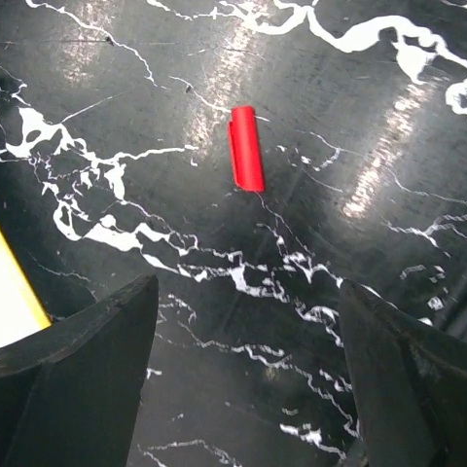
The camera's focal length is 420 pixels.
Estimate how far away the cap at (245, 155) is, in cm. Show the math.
Real span ~ 4.2 cm
Endpoints: (239, 106), (250, 191)
Span in pixels = sqrt((250 - 239)**2 + (191 - 106)**2) = 86 px
Depth = focal length * real span / span in pixels = 420 * 4.2 / 86 = 20.5 cm
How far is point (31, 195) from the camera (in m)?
0.23
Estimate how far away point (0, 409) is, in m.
0.06
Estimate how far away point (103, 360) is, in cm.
9.8
